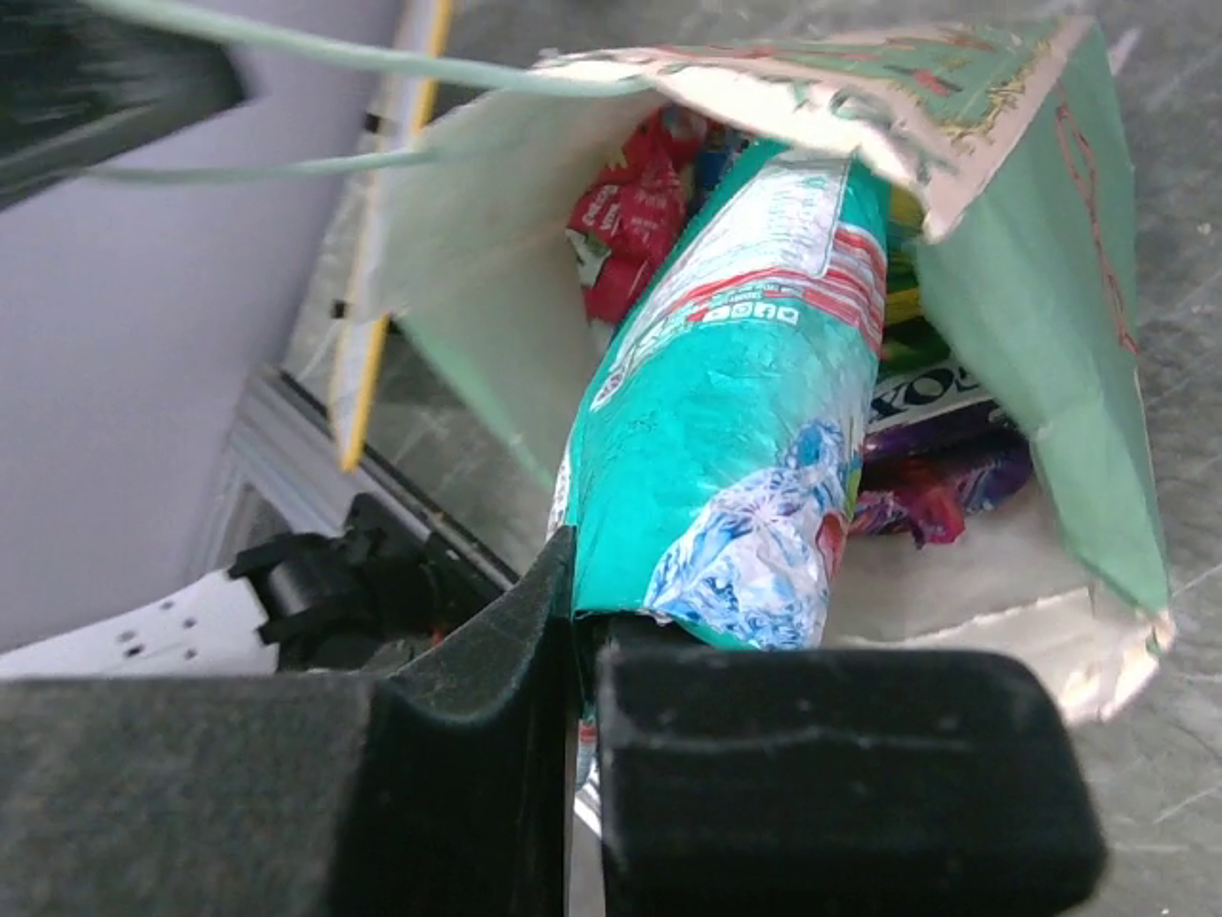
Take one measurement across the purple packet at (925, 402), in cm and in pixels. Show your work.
Actual size ~ 3.0 cm
Edges: (915, 370), (939, 447)
Apparent size = sqrt((939 - 915)**2 + (447 - 370)**2) = 81 px
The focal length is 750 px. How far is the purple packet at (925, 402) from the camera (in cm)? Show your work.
Distance = focal length * actual size / apparent size = 750 * 3.0 / 81 = 27.8 cm
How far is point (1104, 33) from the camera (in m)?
0.350
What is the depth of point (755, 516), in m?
0.105
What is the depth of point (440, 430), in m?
0.581
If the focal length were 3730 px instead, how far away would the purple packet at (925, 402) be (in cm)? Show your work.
Distance = focal length * actual size / apparent size = 3730 * 3.0 / 81 = 138.1 cm
